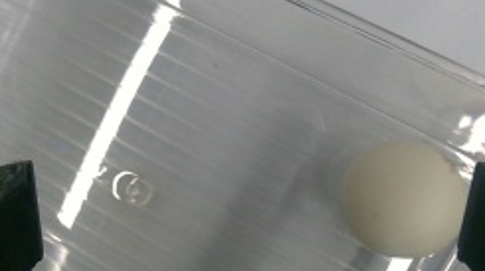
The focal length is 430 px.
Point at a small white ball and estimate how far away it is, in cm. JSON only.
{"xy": [398, 198], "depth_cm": 17.6}
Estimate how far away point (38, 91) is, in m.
0.199
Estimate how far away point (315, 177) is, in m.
0.180
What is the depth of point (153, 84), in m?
0.189
